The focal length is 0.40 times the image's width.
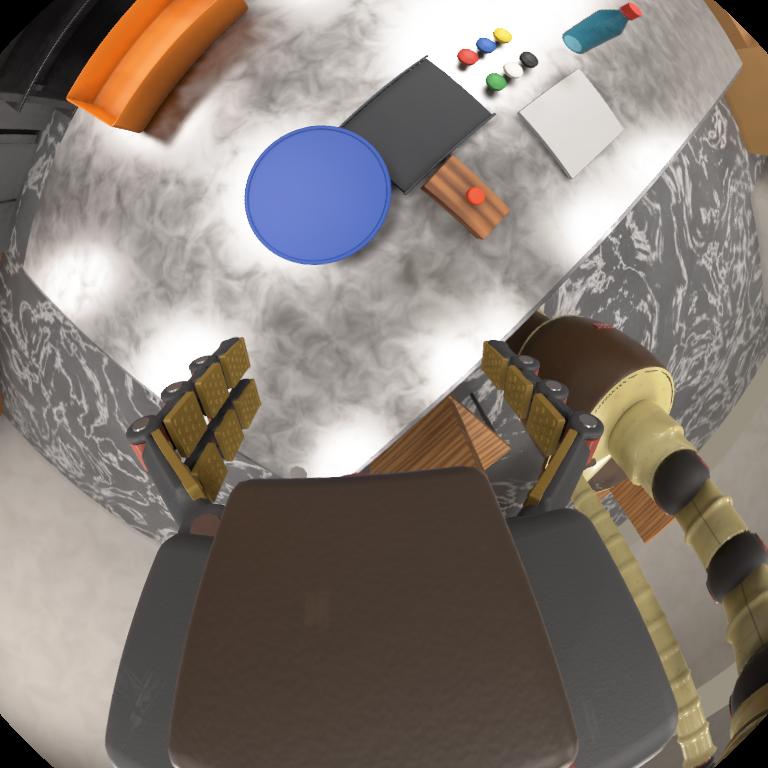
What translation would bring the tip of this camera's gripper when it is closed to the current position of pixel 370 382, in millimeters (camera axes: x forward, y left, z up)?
(430, 17, -9)

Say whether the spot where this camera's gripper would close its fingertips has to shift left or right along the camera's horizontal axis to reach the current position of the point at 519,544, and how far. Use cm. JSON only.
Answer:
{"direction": "right", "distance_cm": 3.3}

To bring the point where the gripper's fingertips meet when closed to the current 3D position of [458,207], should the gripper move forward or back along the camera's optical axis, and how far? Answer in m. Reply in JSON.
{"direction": "forward", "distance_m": 0.243}

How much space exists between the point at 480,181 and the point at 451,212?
72mm

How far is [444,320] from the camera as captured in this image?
54.4cm

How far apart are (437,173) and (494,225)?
4.89 inches

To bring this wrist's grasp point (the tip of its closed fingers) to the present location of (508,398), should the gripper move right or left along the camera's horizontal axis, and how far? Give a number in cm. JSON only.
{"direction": "right", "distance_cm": 7.0}

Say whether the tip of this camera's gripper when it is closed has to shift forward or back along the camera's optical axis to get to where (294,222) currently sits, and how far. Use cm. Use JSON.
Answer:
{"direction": "forward", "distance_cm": 19.7}

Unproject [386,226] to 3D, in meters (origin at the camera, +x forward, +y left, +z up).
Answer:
(0.455, -0.004, 0.258)

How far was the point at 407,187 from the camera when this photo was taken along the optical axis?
412 mm

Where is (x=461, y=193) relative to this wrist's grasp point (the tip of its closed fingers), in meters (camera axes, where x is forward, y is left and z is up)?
(0.231, -0.130, 0.283)

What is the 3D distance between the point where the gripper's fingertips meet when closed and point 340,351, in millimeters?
403

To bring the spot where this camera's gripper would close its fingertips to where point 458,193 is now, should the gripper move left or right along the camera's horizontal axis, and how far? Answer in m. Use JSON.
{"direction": "right", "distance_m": 0.125}

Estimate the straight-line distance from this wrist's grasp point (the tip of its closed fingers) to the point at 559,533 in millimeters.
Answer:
137

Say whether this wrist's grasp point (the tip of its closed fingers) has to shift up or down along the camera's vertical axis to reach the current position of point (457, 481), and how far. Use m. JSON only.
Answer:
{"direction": "down", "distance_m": 0.023}

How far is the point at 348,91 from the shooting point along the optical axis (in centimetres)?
32.9

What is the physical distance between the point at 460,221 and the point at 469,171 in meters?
0.09

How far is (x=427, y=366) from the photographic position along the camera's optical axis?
589mm

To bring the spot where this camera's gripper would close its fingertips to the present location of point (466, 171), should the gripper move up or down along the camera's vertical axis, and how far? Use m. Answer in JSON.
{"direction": "up", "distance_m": 0.316}

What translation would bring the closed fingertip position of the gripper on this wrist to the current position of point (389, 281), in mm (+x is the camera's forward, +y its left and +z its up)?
(335, -19, 163)
